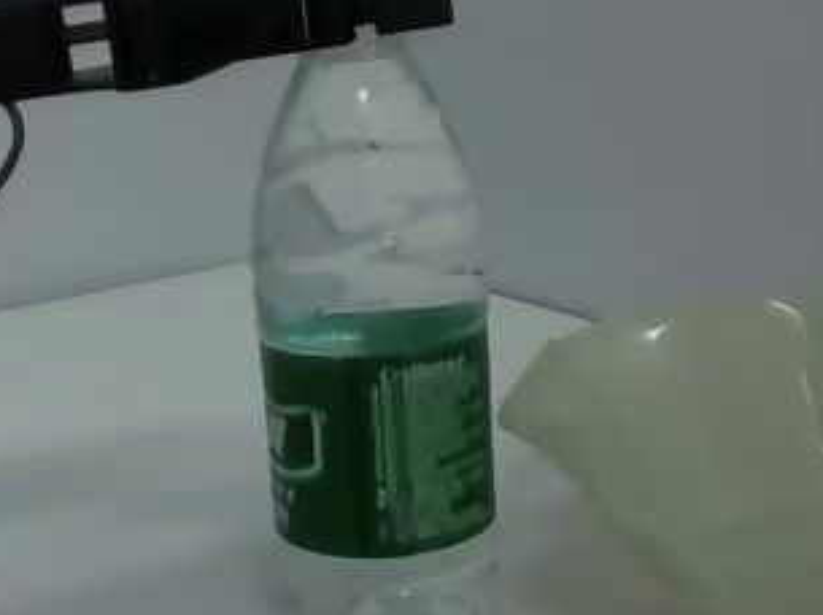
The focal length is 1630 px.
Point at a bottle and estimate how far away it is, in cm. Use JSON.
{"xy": [368, 262], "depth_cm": 39.5}
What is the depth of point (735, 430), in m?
0.502
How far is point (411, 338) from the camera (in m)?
0.398
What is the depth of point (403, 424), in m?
0.402
